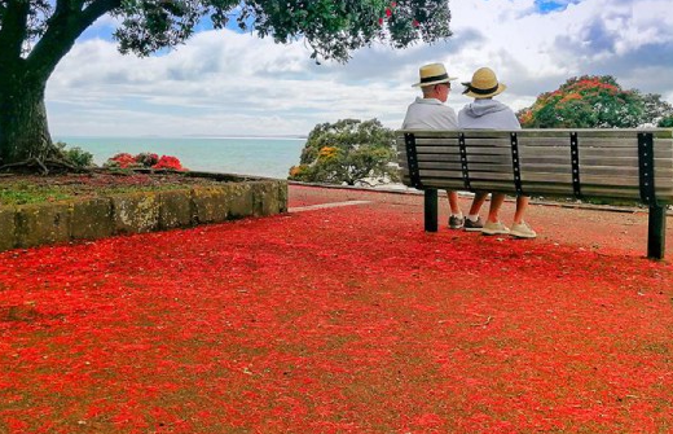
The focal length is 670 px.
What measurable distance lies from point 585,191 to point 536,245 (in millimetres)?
822

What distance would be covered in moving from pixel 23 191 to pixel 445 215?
5112mm

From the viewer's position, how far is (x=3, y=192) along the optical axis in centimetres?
734

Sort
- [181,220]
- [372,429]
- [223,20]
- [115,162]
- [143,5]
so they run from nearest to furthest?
[372,429] < [181,220] < [143,5] < [223,20] < [115,162]

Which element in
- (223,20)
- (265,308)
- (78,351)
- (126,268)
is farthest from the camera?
(223,20)

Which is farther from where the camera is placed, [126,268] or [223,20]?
[223,20]

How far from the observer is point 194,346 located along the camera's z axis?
3351 mm

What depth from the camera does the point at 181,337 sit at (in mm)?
3482

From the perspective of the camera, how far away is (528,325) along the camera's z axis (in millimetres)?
3792

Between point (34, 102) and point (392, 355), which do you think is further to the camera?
point (34, 102)

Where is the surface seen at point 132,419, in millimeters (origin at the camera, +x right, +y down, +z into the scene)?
(-779, 772, 2547)

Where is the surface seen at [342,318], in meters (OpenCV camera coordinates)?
(0.03, 0.59, 3.89)

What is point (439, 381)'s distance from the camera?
297cm

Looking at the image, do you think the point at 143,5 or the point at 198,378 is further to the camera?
the point at 143,5

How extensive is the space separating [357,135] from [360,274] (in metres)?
10.8

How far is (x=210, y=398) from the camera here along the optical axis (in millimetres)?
2736

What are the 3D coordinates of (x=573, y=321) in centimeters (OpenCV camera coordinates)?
(137, 60, 389)

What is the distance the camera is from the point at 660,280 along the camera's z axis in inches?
196

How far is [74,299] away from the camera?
4.19 meters

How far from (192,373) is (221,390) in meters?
0.24

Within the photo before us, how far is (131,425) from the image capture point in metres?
2.49

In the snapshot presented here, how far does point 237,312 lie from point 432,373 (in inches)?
53.7

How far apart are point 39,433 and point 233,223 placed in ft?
16.6
